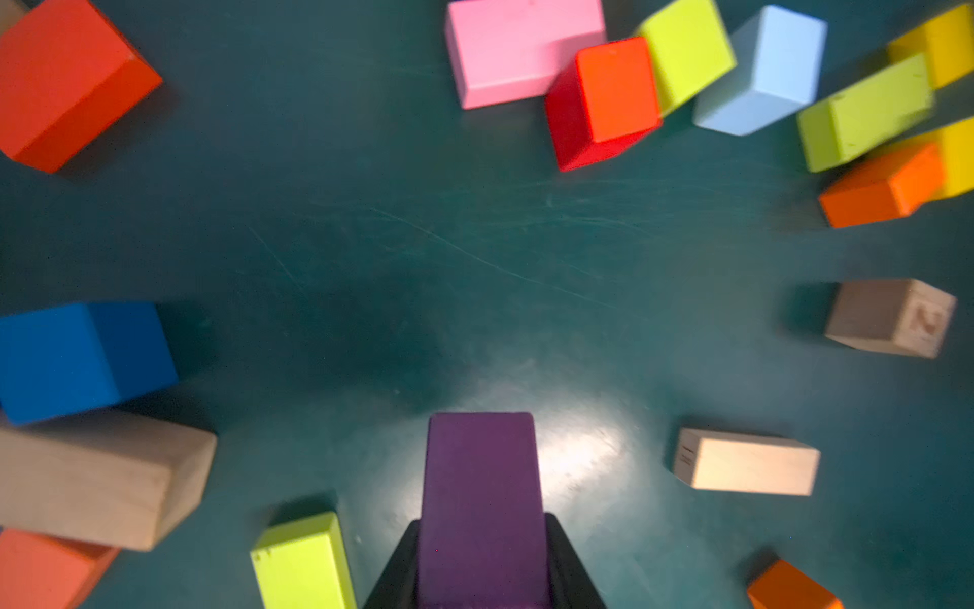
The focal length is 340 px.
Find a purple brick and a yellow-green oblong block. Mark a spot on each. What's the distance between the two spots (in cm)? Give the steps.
Purple brick: pixel (482, 523), depth ≈ 7.8 cm
Yellow-green oblong block: pixel (880, 112), depth ≈ 16.2 cm
Offset across the image ≈ 23.5 cm
Depth offset = 16.2 - 7.8 = 8.4 cm
Distance = √(offset across the image² + depth offset²) = √(23.5² + 8.4²) = 25.0 cm
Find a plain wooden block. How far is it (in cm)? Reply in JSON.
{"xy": [718, 462], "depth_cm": 16.8}
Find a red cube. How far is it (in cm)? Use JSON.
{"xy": [76, 74], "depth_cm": 10.6}
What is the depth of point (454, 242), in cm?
14.7
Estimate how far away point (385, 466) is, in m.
0.152
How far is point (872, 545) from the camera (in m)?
0.214
